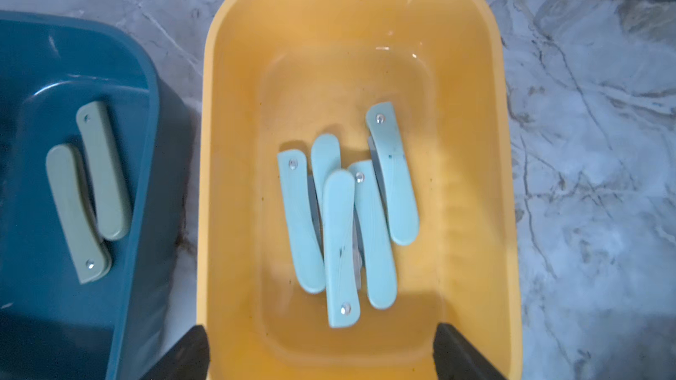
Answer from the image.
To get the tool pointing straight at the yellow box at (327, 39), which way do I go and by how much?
0.002m to the right and 0.081m up

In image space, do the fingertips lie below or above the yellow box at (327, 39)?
below

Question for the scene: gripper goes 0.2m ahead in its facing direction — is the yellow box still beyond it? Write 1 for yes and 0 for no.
0

